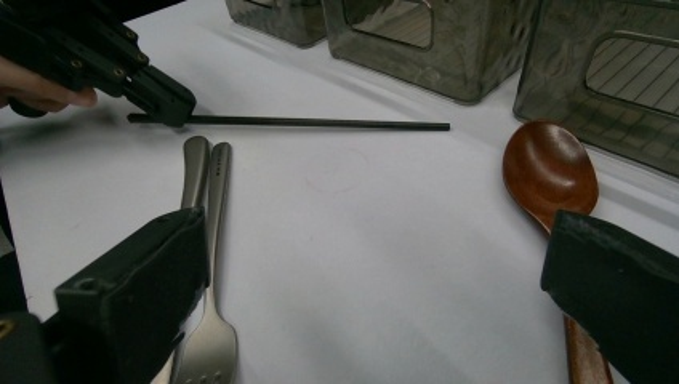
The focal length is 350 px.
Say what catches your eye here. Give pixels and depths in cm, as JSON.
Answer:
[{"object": "metal fork", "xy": [205, 352], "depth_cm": 14.1}, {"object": "brown wooden spoon", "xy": [550, 168], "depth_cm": 16.8}]

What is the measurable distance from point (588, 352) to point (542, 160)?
8.9 cm

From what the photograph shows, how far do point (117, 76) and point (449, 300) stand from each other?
0.237 meters

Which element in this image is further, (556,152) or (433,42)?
(433,42)

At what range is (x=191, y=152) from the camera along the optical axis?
0.238 meters

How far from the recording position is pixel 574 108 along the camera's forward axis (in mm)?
186

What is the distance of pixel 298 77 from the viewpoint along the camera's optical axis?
0.298 m

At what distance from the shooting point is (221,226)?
7.50 inches

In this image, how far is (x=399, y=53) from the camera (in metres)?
0.251

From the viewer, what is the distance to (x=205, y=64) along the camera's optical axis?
34.7 centimetres

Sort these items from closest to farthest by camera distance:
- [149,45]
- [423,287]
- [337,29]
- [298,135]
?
[423,287]
[298,135]
[337,29]
[149,45]

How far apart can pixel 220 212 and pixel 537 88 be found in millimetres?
192

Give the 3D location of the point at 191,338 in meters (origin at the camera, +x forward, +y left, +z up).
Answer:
(0.147, 0.063, -0.062)

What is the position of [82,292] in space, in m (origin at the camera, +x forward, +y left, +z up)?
(0.052, 0.038, -0.015)

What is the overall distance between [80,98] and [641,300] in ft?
0.973

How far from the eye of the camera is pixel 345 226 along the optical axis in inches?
7.06

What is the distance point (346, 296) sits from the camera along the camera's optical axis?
0.152 m

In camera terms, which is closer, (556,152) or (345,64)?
(556,152)
